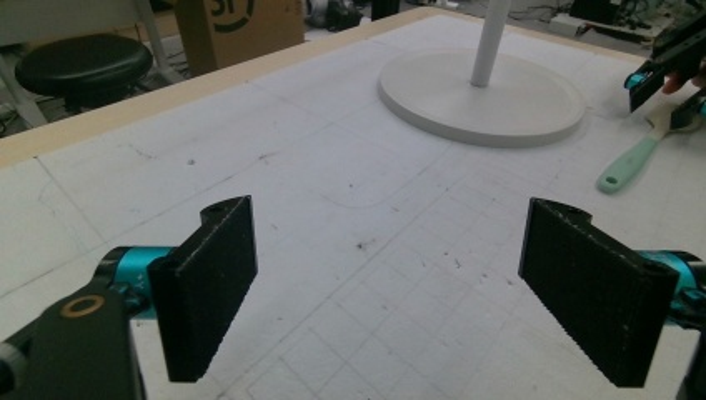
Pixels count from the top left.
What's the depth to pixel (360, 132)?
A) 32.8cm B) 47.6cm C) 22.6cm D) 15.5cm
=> A) 32.8cm
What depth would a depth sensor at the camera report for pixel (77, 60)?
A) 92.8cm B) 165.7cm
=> A) 92.8cm
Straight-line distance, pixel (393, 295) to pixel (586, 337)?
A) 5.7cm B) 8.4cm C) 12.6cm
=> C) 12.6cm
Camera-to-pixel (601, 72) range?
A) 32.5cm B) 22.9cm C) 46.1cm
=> C) 46.1cm
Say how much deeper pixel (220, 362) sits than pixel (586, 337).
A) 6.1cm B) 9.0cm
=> B) 9.0cm
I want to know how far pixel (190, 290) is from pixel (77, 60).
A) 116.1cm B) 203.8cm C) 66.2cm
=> A) 116.1cm
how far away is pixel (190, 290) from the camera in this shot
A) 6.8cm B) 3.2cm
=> A) 6.8cm
